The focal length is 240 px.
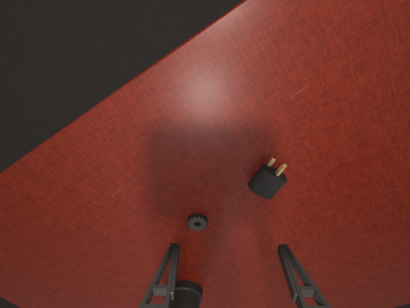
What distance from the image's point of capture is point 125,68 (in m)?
1.055

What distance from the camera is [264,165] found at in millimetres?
364

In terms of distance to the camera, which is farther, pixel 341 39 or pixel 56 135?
pixel 56 135

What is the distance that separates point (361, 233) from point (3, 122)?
5.068ft

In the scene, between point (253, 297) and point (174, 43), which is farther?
point (174, 43)

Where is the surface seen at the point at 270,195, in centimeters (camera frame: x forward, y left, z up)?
(37.1, -10.3, -6.5)

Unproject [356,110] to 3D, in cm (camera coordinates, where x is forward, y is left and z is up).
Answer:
(33.3, -21.5, 6.1)

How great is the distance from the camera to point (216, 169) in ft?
1.266

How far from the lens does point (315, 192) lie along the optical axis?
407 mm

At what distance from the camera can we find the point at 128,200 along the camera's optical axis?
0.422 m

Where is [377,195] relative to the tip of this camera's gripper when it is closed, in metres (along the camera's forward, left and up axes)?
(0.263, -0.284, -0.014)

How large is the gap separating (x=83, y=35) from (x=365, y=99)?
3.527 ft

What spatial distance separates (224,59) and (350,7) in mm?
153

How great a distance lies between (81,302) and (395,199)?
0.726m

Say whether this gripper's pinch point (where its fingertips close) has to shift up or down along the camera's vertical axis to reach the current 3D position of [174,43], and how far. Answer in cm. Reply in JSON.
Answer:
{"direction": "up", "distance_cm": 52.6}

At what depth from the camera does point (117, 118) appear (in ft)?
1.129

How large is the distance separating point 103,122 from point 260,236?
0.349 meters

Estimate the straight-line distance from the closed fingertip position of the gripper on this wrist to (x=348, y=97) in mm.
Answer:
289

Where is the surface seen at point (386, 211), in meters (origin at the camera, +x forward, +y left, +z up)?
(0.427, -0.328, -0.104)

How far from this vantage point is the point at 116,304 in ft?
1.948

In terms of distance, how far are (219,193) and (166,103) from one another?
0.179m

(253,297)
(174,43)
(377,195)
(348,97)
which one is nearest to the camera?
(348,97)

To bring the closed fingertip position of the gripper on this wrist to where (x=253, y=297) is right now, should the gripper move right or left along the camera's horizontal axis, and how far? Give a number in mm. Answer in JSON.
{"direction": "right", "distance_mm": 104}

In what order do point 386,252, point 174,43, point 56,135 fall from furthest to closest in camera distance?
point 174,43
point 386,252
point 56,135

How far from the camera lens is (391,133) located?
1.149 feet

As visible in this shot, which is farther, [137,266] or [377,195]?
[137,266]

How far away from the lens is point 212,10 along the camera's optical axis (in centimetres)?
94.1
